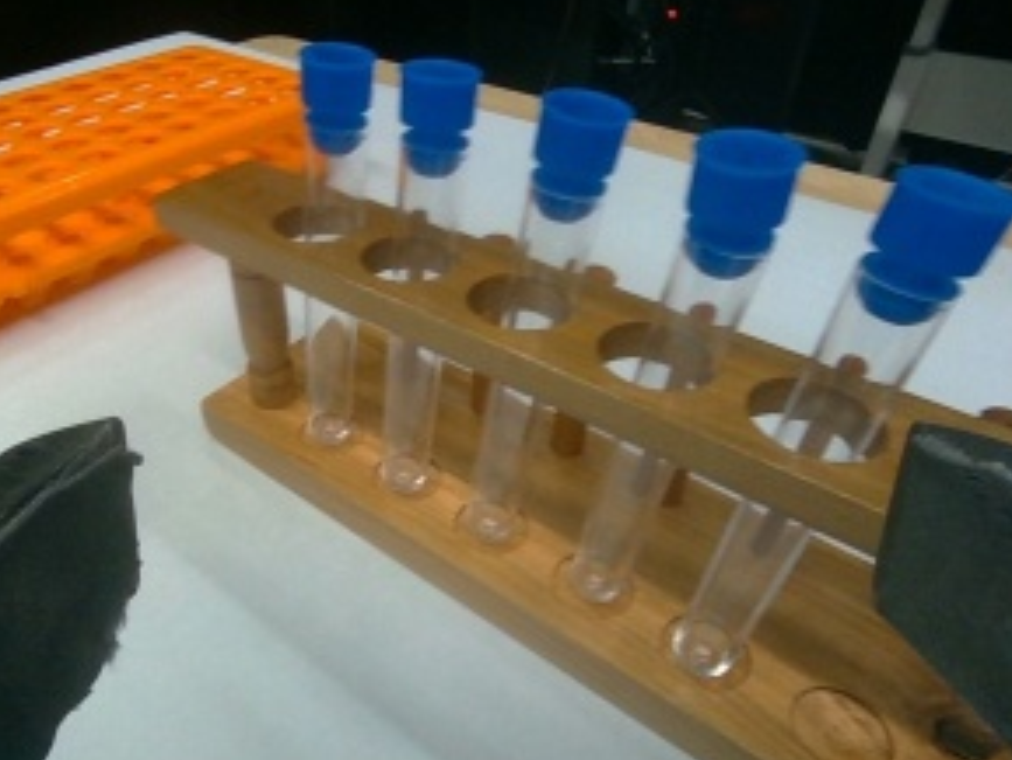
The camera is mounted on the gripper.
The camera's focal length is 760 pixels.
Edge to edge, the blue cap @ (583, 117) spans 1.3 centimeters.
The scene depth at the blue cap @ (583, 117) is 13.7 centimeters.
The longest visible dimension of the blue cap @ (583, 117) is 2.2 centimeters.
